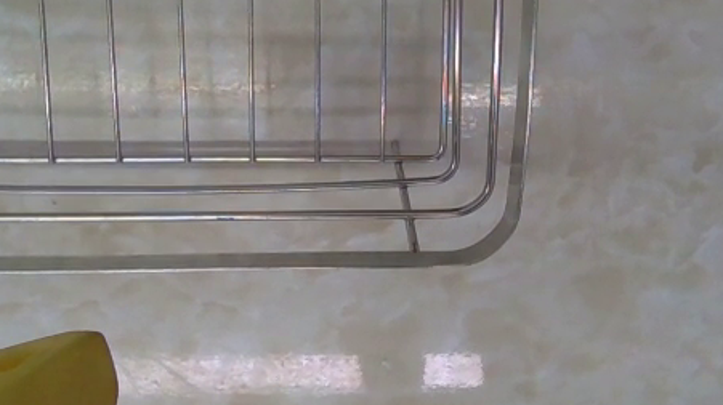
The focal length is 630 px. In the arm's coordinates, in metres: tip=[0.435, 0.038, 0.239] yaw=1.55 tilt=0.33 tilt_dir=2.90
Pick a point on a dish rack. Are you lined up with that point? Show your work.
Dish rack: at (215, 26)
Going straight down, the gripper lands at: (385, 139)
Offset right in the image: about -0.081 m
Offset up in the image: about 0.057 m
Image right, in the arm's axes = (cos(yaw), sin(yaw)) = (cos(1.55), sin(1.55)) = (0.021, 1.000)
Image up, in the arm's axes = (-sin(yaw), cos(yaw)) = (-1.000, 0.021)
Move = offset right * image right + offset up * image up = -0.081 * (0.021, 1.000) + 0.057 * (-1.000, 0.021) = (-0.059, -0.080) m
Target = tip + move = (0.435, 0.038) + (-0.059, -0.080) = (0.376, -0.042) m
Distance to move = sqrt((-0.059)^2 + (-0.080)^2) = 0.099 m
Lined up (within 0.02 m)? 0.099 >= 0.02, so no
